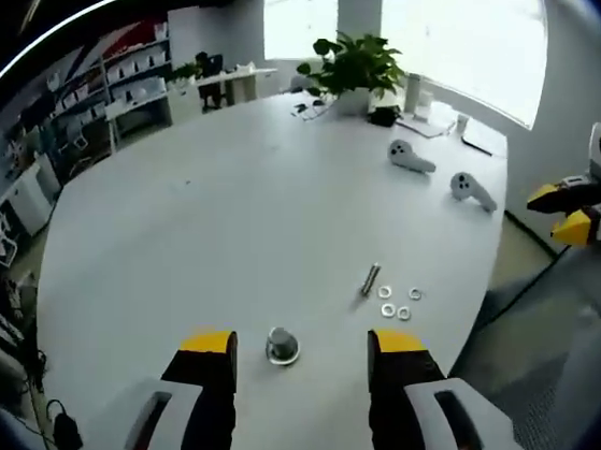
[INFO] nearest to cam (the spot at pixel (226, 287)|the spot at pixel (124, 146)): spot at pixel (226, 287)
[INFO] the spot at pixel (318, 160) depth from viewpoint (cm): 53.8
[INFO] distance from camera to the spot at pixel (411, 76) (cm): 83.2
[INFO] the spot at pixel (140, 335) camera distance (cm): 22.3
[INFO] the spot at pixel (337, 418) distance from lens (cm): 16.9
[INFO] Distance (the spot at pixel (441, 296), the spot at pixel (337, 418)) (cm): 21.4
